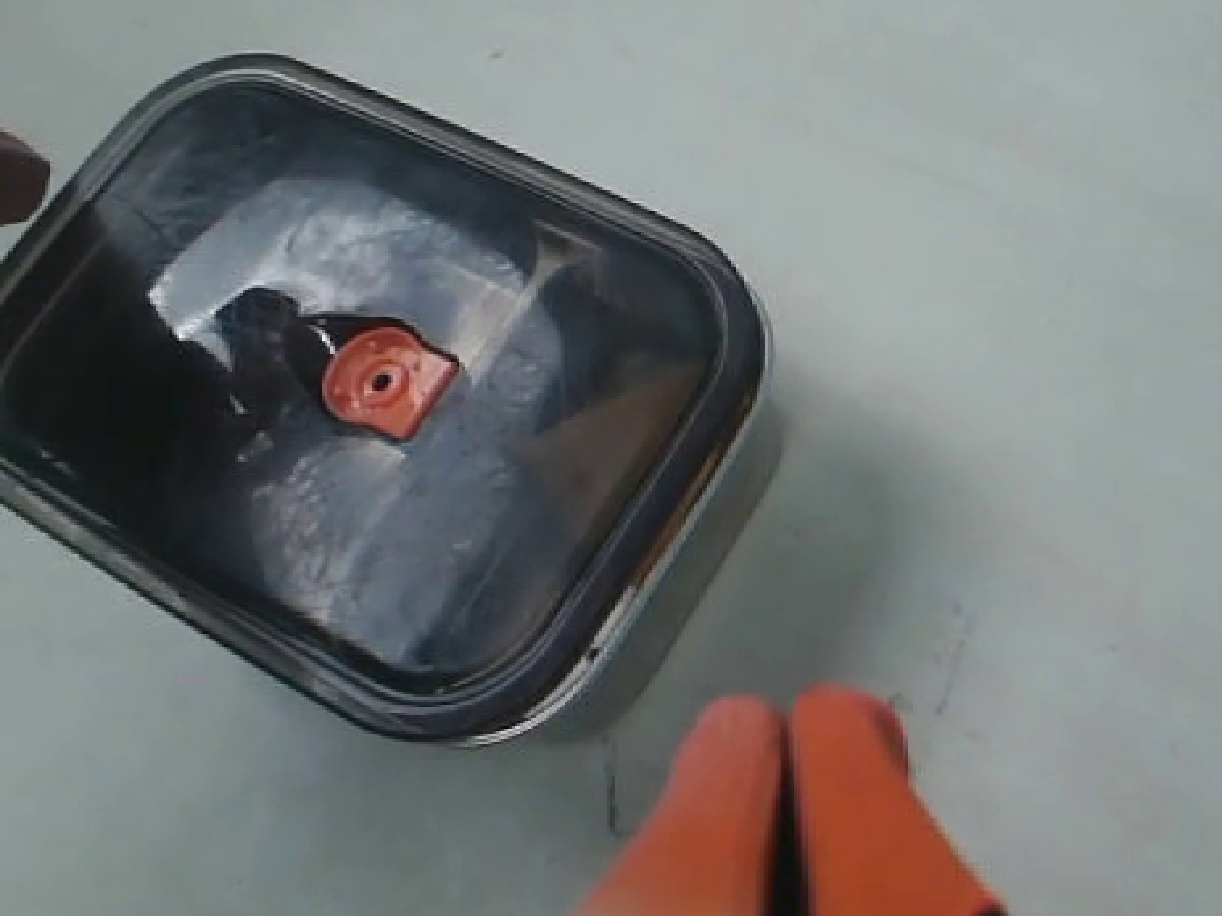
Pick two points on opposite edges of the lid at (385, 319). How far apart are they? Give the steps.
True size ~ 15.0 cm
Edge pixels: (201, 623), (492, 145)
Size in pixels = sqrt((492 - 201)**2 + (623 - 145)**2) = 560 px
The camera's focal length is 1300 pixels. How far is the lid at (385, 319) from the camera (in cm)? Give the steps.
Depth = focal length * true size / size in pixels = 1300 * 15.0 / 560 = 34.8 cm
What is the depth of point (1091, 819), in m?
0.339
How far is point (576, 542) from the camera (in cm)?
32.3
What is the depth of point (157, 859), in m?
0.393
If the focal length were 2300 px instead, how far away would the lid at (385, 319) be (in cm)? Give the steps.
Depth = focal length * true size / size in pixels = 2300 * 15.0 / 560 = 61.6 cm
